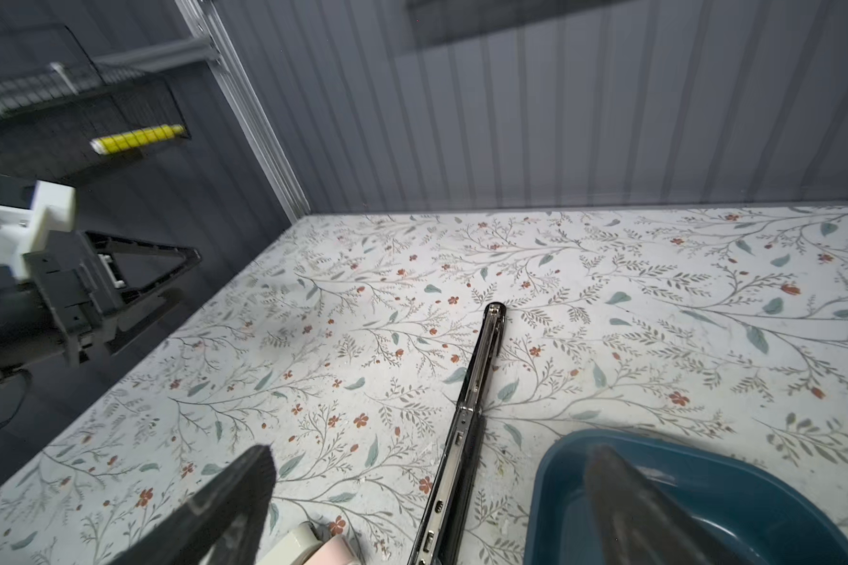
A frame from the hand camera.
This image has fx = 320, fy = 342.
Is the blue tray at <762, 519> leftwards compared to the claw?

No.

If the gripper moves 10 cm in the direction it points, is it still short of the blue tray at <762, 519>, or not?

No.

